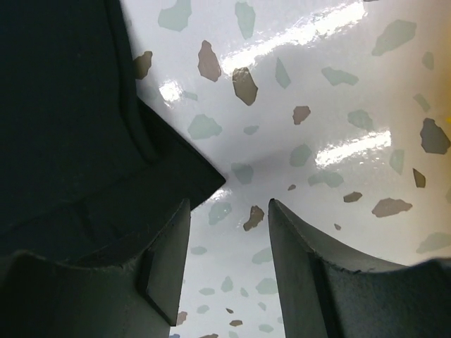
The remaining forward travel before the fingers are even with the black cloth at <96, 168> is 3.7 centimeters.
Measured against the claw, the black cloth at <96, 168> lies left.
